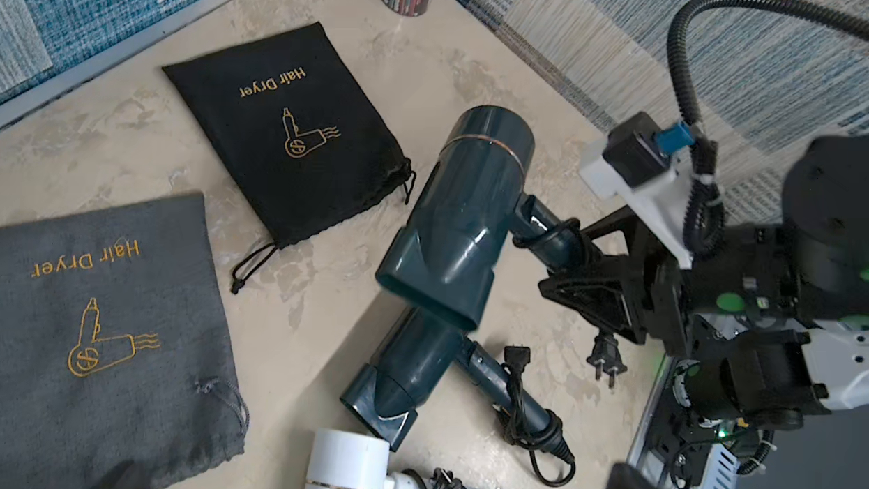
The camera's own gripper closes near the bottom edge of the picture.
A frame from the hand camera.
> For alignment with the grey pouch, is a rightward move of the end effector required? Yes or no?
No
> How much distance separates the camera from the grey pouch, in centimeters? Number only.
40.4
